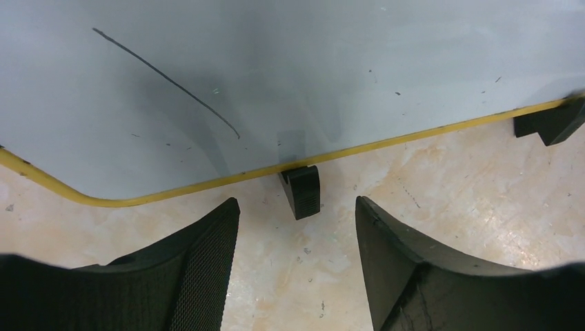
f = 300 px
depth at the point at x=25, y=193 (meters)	0.149
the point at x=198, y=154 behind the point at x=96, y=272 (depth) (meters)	0.074
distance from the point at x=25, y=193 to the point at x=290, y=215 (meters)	0.135
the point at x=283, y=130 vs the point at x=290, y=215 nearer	point at x=283, y=130
